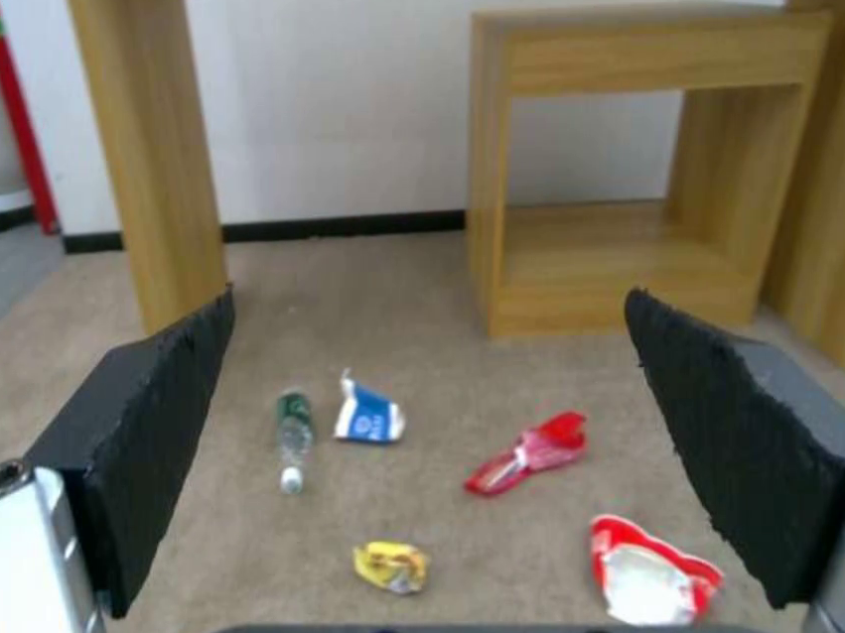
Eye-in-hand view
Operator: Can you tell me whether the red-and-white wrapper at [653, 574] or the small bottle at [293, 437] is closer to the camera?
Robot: red-and-white wrapper
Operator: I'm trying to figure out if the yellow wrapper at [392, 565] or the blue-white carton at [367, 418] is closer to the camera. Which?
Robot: yellow wrapper
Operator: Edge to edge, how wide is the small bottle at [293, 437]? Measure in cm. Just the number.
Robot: 6.1
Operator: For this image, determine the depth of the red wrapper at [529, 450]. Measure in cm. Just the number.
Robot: 76.9
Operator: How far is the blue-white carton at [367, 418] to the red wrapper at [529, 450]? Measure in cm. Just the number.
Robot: 27.5
